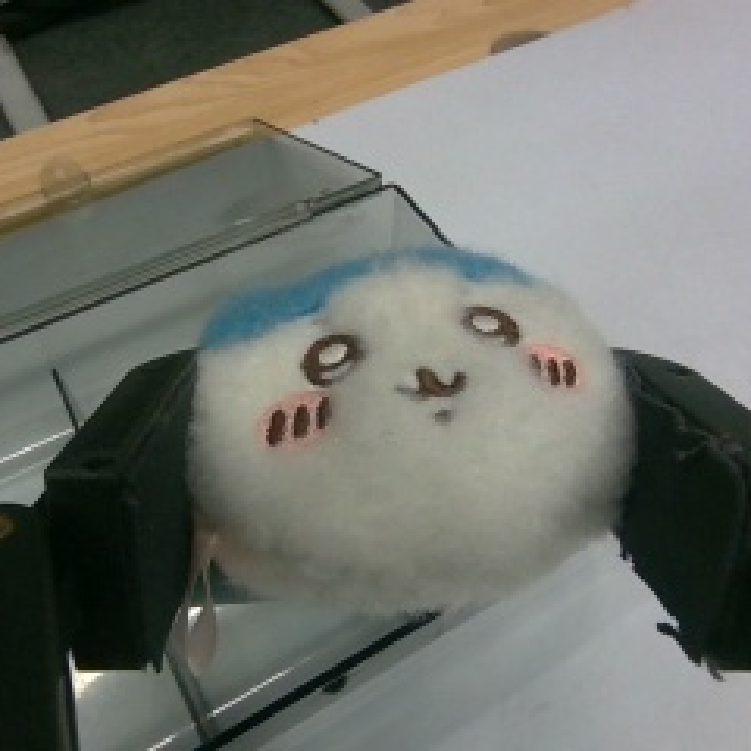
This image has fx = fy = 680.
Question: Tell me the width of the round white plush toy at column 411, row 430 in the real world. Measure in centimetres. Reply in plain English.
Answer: A grasp on the round white plush toy at column 411, row 430 requires a jaw opening of about 5.2 cm.

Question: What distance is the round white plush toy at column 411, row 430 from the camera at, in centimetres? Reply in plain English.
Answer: The depth of the round white plush toy at column 411, row 430 is 7.0 cm.

